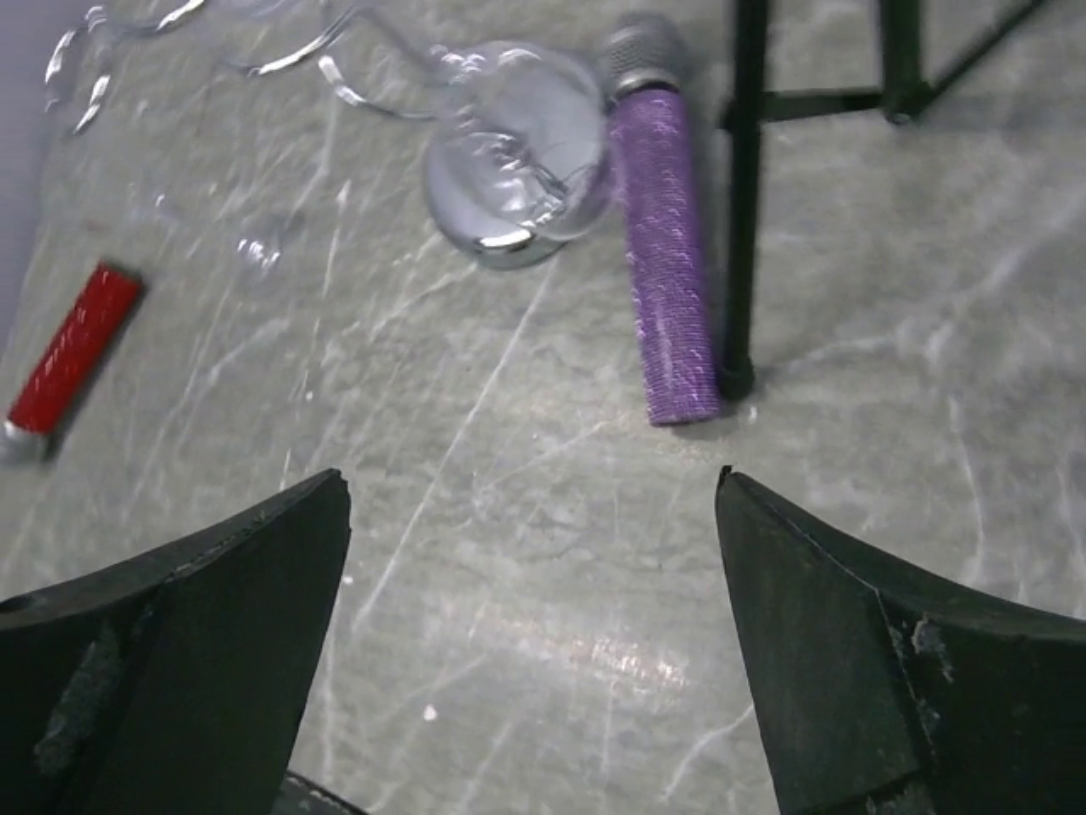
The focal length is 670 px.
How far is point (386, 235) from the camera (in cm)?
49.7
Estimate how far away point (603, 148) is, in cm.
40.0
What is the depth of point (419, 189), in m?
0.49
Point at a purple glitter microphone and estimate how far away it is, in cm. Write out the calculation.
Location: (647, 50)
Edge pixels: (626, 221), (697, 214)
Size in the image = √((697 - 626)² + (221 - 214)²) = 71 px
Actual size ≈ 3.8 cm
Depth = focal length · actual size / size in the image = 670 · 3.8 / 71 = 35.9 cm
